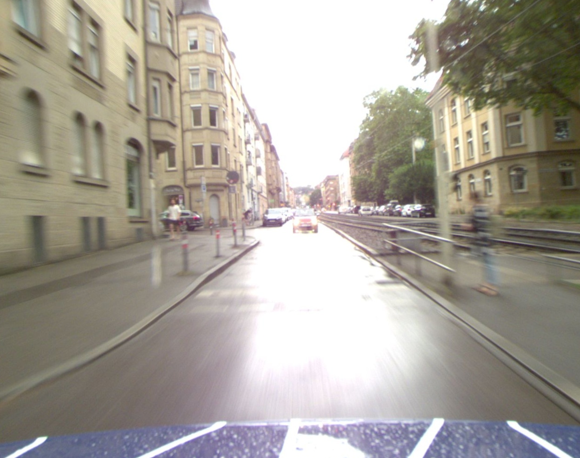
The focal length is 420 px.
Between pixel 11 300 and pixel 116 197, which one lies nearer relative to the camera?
pixel 11 300

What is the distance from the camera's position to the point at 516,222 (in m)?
29.7

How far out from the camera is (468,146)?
41.1 metres

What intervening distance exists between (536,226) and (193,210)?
995 inches

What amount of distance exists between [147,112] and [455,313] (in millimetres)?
15925

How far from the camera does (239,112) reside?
47462mm

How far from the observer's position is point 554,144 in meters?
32.5

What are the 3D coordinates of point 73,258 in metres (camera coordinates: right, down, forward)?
(-6.05, 0.81, 11.96)

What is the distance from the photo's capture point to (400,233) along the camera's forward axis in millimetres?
30611

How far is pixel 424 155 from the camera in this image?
68.0m

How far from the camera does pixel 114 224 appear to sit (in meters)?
14.6

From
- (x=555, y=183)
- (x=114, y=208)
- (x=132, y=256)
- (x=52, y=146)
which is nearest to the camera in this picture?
(x=52, y=146)

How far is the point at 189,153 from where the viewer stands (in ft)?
114

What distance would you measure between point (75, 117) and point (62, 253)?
4189mm

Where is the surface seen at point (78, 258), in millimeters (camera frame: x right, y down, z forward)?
(-6015, 813, 12177)

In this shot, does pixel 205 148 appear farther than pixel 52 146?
Yes

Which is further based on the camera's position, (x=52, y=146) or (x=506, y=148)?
(x=506, y=148)

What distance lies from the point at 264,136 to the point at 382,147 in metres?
21.5

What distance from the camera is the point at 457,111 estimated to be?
141ft

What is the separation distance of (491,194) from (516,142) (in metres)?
4.85

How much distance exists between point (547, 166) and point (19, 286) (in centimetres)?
3529

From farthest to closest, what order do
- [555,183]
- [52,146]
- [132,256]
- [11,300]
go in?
[555,183] > [132,256] > [52,146] > [11,300]

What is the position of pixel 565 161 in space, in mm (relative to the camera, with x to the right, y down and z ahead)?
(21408, -5252, 32318)
